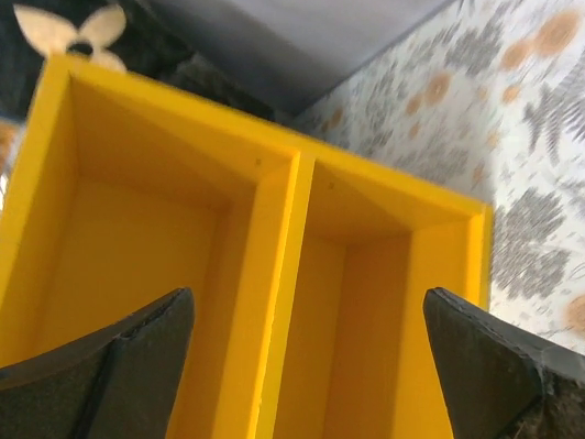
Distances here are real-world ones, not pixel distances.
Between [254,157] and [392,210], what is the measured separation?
0.456ft

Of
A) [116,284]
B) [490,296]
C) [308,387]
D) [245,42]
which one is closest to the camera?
[490,296]

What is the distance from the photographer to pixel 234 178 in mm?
371

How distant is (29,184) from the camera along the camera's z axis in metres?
0.231

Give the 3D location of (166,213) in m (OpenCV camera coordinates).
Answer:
(-0.129, -0.005, 0.449)

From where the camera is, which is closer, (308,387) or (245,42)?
(308,387)

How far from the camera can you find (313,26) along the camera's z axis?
653 mm

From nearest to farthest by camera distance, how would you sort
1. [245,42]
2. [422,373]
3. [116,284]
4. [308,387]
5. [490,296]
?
[490,296], [422,373], [116,284], [308,387], [245,42]

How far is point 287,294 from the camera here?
0.283 metres

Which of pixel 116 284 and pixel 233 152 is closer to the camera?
pixel 233 152

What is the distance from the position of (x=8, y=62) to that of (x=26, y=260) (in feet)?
1.328

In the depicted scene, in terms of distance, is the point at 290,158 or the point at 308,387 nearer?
the point at 290,158

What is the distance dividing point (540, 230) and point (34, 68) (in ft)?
1.927

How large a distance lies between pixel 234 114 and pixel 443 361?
0.699ft

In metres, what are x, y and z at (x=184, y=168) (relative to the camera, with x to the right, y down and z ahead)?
(-0.089, -0.041, 0.362)

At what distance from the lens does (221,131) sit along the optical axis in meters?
0.287

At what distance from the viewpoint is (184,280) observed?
44.7cm

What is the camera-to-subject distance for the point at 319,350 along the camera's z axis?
1.682 ft

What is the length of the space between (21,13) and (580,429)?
65.8 centimetres

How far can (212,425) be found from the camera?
0.320m

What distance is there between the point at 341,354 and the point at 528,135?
31.0cm

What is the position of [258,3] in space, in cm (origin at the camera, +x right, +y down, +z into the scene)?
(-4.8, -30.9, 63.4)

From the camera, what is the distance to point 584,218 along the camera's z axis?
0.293m
